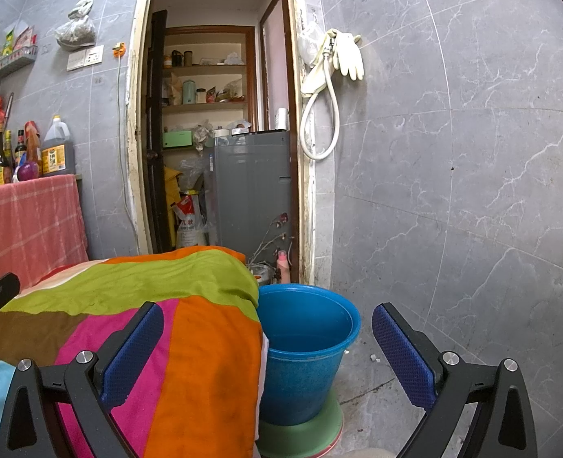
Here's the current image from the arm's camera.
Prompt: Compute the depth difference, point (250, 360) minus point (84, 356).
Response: 21.7 cm

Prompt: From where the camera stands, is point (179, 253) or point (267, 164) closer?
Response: point (179, 253)

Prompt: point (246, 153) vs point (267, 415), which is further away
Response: point (246, 153)

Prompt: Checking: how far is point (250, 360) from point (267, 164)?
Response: 120.4 cm

